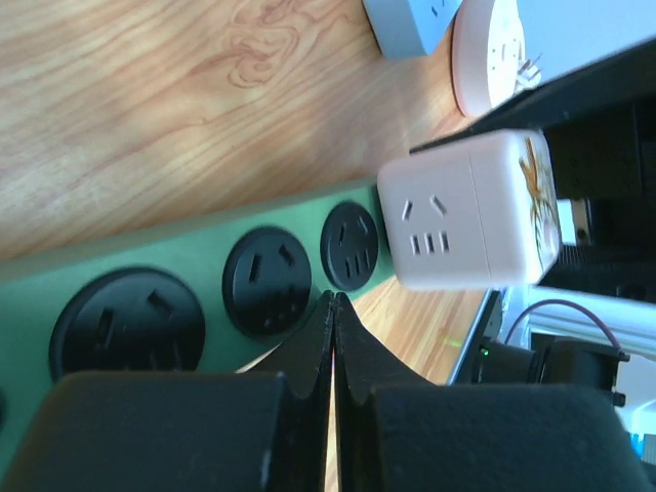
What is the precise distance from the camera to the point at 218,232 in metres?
0.114

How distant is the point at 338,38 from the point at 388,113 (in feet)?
0.205

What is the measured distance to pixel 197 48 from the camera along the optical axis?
0.441 ft

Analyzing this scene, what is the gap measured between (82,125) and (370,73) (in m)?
0.159

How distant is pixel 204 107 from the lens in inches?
5.51

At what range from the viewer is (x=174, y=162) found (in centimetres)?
13.4

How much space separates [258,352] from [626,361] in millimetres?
419

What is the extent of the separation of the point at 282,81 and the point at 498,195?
0.327 ft

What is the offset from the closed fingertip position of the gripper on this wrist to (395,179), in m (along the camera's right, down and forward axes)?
(0.025, -0.048, 0.013)

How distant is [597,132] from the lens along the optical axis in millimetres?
179

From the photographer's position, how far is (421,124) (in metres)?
0.286

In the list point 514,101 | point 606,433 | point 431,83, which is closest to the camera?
point 606,433

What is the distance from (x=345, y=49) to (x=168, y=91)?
10.7cm

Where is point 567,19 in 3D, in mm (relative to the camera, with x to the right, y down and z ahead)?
(279, -275, 475)

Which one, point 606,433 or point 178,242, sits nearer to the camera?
point 606,433

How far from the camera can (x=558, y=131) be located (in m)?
0.197

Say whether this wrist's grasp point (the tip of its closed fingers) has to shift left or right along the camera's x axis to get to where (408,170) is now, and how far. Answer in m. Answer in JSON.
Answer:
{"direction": "right", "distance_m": 0.030}

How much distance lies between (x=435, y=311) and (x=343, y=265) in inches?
9.17

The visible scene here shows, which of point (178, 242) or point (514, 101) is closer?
point (178, 242)

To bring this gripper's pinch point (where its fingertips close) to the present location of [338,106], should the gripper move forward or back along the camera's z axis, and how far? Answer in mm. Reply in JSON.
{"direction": "forward", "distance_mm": 55}

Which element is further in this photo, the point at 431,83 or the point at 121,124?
the point at 431,83

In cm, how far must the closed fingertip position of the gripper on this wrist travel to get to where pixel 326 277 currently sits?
1.0

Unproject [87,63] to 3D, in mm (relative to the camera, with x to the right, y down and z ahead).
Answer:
(-68, -51, 108)

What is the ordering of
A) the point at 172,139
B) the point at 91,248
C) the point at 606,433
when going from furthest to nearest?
the point at 172,139
the point at 91,248
the point at 606,433

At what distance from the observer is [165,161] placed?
0.131 m

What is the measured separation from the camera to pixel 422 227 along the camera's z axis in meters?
0.158

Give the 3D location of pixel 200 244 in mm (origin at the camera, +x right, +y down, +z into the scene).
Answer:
(-37, -1, 109)
